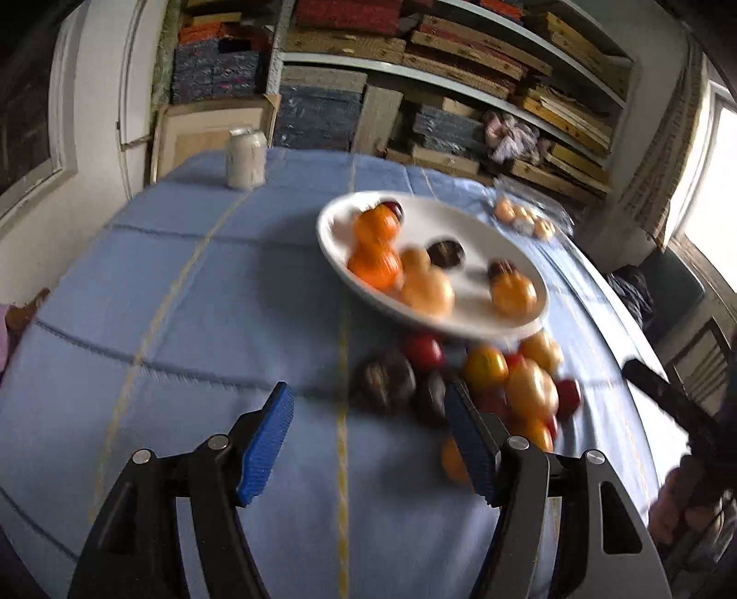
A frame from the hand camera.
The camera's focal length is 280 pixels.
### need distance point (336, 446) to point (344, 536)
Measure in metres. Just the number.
0.057

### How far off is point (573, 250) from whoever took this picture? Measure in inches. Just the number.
19.3

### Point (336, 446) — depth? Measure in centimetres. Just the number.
15.8

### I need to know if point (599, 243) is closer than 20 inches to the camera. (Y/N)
N

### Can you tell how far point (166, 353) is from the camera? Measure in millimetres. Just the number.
170

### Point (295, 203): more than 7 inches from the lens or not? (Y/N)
Y

